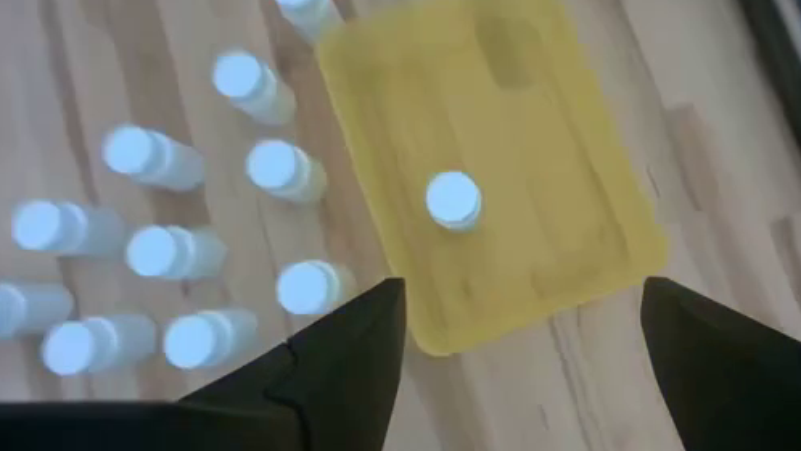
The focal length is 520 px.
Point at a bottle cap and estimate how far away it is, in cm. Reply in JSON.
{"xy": [240, 70], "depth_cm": 38.1}
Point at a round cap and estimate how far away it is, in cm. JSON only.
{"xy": [308, 279], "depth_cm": 35.9}
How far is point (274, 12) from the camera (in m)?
0.464
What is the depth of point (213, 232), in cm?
43.7
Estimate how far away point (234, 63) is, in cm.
38.2
